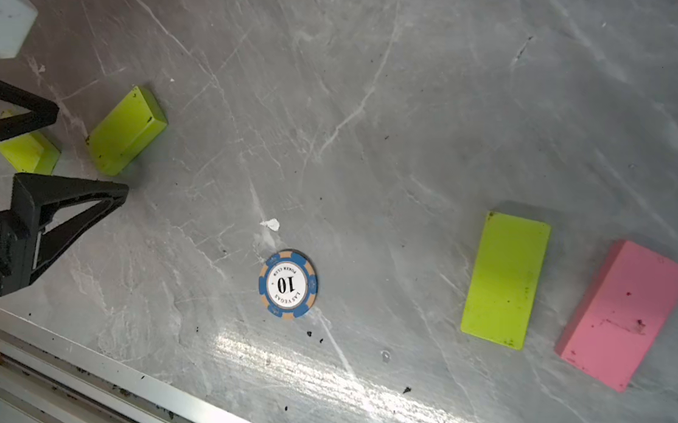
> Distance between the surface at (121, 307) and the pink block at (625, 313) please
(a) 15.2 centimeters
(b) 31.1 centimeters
b
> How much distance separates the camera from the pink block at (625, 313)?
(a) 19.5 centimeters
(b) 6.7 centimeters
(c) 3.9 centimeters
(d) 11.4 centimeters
a
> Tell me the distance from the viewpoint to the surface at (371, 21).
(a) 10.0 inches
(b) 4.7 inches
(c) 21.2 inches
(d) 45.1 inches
a
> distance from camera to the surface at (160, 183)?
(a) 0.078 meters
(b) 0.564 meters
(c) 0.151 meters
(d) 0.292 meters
d
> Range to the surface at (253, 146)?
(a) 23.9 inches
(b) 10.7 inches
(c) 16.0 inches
b
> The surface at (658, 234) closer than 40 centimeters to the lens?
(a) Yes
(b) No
a
